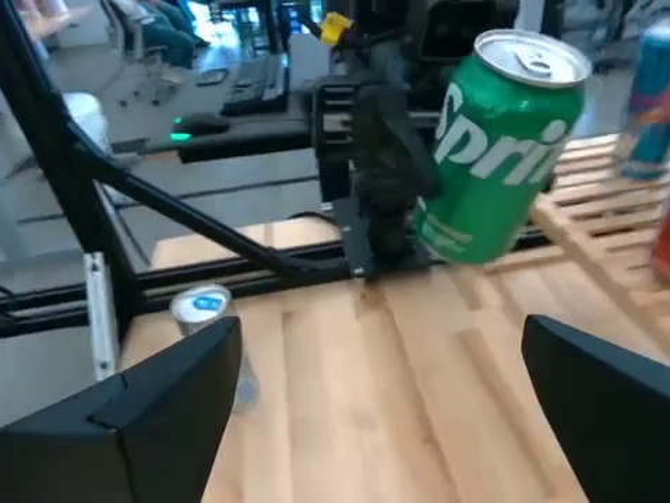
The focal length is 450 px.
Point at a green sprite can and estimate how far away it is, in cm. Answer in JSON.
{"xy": [503, 147], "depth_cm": 21.8}
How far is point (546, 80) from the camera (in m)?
0.20
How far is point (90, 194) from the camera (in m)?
0.50
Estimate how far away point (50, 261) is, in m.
2.18
